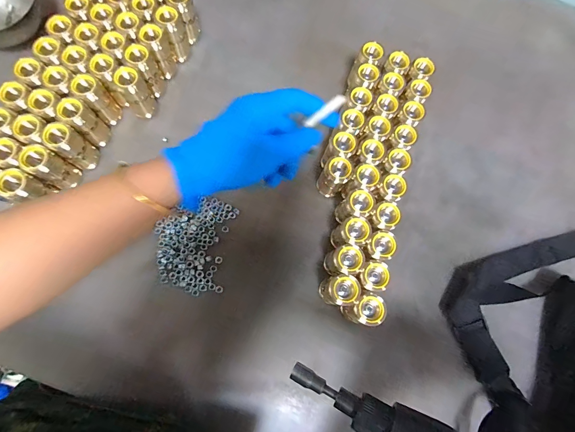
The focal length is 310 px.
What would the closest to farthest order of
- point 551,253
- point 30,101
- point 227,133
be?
point 227,133 → point 30,101 → point 551,253

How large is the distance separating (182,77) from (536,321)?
54.7cm

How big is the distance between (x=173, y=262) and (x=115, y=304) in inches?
2.75

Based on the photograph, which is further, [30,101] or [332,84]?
[332,84]

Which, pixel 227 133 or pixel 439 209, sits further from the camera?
pixel 439 209

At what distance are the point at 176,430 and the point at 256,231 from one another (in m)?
0.222

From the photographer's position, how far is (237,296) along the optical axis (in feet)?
1.188

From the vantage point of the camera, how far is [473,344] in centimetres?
35.0

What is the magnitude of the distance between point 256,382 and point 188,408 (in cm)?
7.6

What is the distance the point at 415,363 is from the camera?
351 mm

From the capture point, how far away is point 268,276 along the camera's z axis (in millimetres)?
376

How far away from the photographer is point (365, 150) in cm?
35.6

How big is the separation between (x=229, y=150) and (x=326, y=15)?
1.107 feet

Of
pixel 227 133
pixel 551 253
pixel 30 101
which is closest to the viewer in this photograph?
pixel 227 133

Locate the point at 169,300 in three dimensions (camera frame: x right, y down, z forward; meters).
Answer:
(-0.131, 0.094, 0.338)

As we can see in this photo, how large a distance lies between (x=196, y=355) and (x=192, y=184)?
0.203m

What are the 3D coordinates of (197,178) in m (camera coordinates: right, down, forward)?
(-0.070, -0.029, 0.237)

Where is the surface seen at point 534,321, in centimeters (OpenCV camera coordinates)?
(30.1, 12.8, 37.2)

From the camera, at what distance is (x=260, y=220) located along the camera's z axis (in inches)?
14.82

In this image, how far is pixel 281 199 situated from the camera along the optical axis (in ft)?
1.250

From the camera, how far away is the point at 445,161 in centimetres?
40.7

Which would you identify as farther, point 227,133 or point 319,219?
point 319,219

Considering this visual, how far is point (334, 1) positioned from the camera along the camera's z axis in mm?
447
